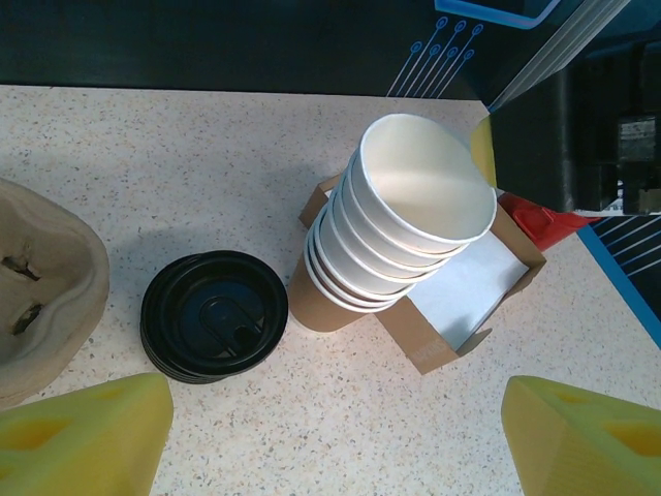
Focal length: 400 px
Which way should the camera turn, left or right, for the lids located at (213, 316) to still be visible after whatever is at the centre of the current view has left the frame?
left
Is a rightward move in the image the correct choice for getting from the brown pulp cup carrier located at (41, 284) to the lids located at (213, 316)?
yes
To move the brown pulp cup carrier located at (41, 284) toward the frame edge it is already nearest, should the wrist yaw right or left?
right
